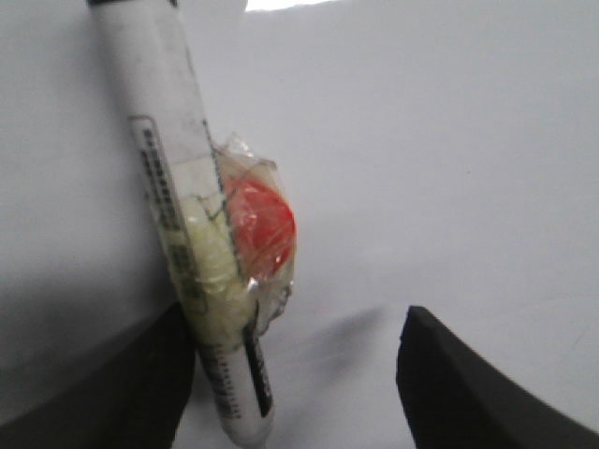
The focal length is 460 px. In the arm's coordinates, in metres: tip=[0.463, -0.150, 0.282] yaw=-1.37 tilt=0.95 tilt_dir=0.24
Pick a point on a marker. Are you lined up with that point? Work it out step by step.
Marker: at (188, 181)
Spot straight below the gripper: (299, 366)
Offset right in the picture ≈ -0.021 m
Offset up in the picture ≈ 0.017 m
Picture right, in the arm's axes = (cos(yaw), sin(yaw)) = (cos(-1.37), sin(-1.37)) = (0.199, -0.980)
Picture up, in the arm's axes = (-sin(yaw), cos(yaw)) = (0.980, 0.199)
Move = offset right · picture right + offset up · picture up = -0.021 · (0.199, -0.980) + 0.017 · (0.980, 0.199) = (0.012, 0.024) m
Target = tip + move = (0.463, -0.150) + (0.012, 0.024) = (0.475, -0.126) m
Length of the move = √(0.012² + 0.024²) = 0.027 m
Lined up (within 0.02 m)? 0.027 ≥ 0.02, so no
